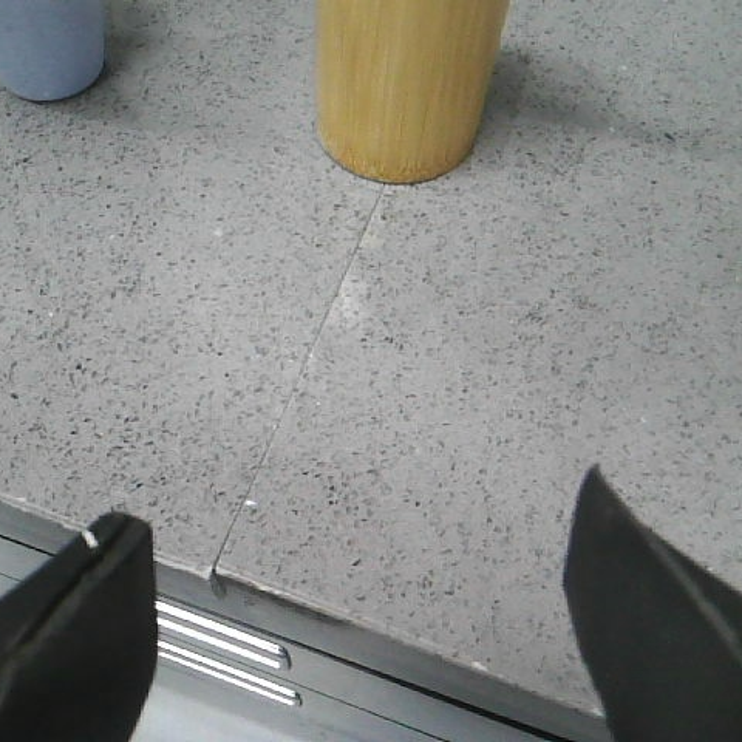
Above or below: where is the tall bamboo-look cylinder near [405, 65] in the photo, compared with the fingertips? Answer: above
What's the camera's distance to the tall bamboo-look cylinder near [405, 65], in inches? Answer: 12.0 inches
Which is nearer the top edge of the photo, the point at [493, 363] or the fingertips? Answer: the point at [493, 363]
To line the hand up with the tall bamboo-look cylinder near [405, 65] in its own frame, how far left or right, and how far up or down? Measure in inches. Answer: 0.8 inches right / 2.8 inches up
